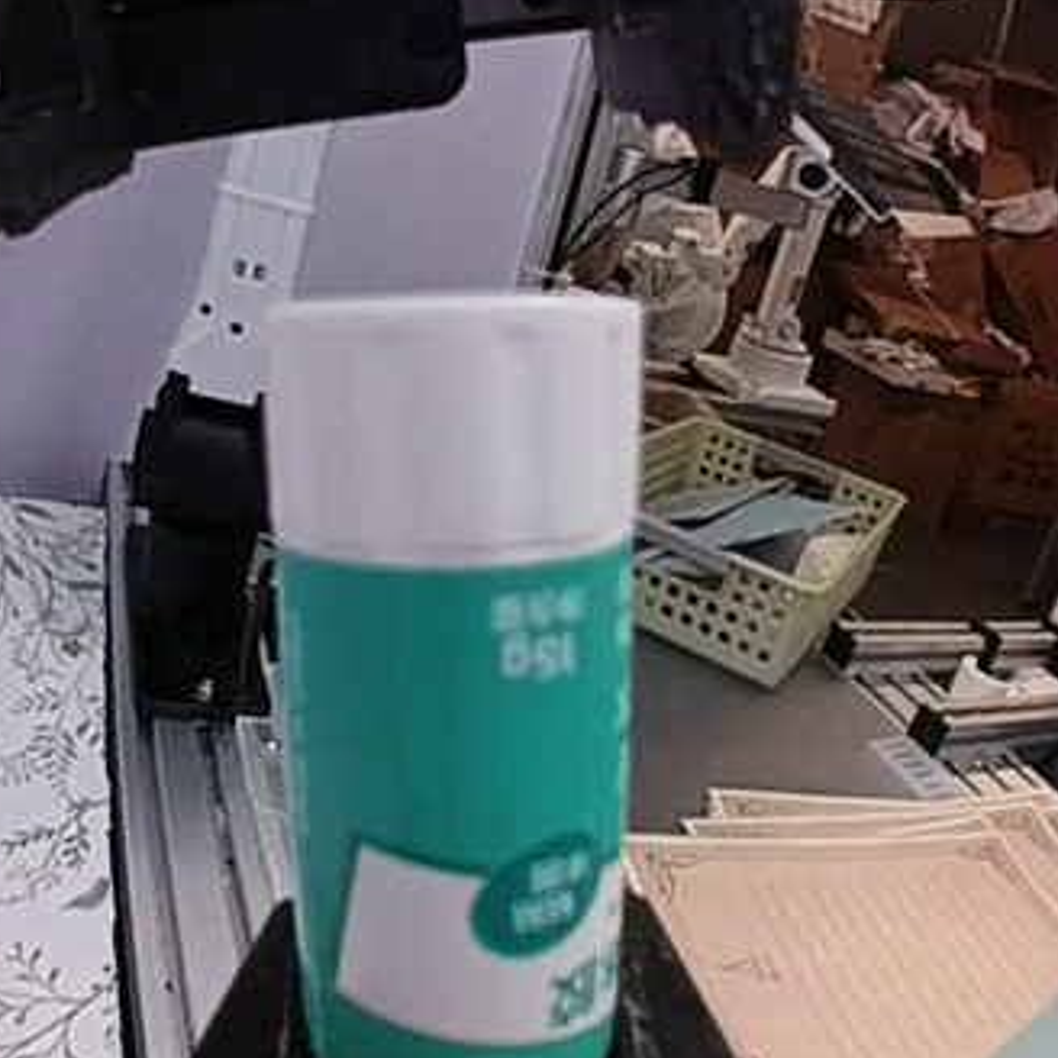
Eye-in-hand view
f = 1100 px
How much is the width of the milky white cap? -> ~0.6 inches
Okay, and how long is the milky white cap? -> ~0.9 inches
From where this photo was taken, how far away is the milky white cap? -> ~2.3 inches
